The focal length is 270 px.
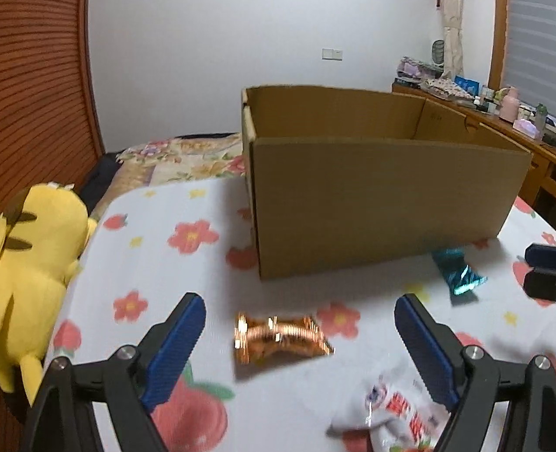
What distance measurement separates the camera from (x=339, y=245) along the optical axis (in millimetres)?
214

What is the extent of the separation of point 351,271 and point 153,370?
7.73 inches

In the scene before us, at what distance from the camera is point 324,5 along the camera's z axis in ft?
4.900

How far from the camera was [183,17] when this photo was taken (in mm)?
1385

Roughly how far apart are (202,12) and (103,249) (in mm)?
1930

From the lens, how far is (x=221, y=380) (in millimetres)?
155

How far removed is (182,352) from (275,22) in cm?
210.2

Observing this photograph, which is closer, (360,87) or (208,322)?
(208,322)

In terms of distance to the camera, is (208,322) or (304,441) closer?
(304,441)

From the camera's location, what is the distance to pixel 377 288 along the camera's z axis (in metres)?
0.217

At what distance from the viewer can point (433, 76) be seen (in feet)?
5.425

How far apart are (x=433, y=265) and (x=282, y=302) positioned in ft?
0.508

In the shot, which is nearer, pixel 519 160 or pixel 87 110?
pixel 519 160

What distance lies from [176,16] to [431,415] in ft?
7.172

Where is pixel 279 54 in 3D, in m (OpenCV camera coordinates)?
(-0.016, -1.269, 1.705)

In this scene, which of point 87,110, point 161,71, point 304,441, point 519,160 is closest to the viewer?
point 304,441

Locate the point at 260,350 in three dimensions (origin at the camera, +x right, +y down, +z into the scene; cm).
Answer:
(-1.2, 7.8, 15.6)

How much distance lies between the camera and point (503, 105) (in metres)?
1.105

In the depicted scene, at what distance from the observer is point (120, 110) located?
5.549 ft

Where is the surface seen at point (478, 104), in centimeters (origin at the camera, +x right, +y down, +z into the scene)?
(133.1, -82.6, 129.7)

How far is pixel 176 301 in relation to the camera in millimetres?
207

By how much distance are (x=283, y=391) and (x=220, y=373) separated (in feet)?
0.143

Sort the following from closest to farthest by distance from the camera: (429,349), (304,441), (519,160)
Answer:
1. (429,349)
2. (304,441)
3. (519,160)
